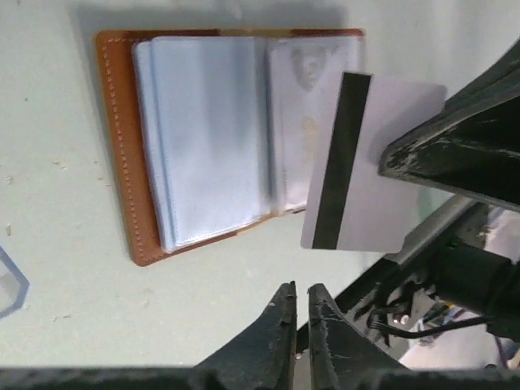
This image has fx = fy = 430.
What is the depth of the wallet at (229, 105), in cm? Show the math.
Real size: about 10.2 cm
Opposite edges: (229, 30), (230, 235)
Size in pixels = sqrt((230 - 229)^2 + (235 - 30)^2) = 205 px
Depth = focal length * real size / size in pixels = 430 * 10.2 / 205 = 21.4 cm
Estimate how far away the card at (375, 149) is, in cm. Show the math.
Real size: about 8.2 cm
Opposite edges: (361, 250), (386, 76)
Size in pixels = sqrt((386 - 361)^2 + (250 - 76)^2) = 176 px
Depth = focal length * real size / size in pixels = 430 * 8.2 / 176 = 20.0 cm
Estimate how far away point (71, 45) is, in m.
0.16
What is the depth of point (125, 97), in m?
0.18
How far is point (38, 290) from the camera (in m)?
0.18
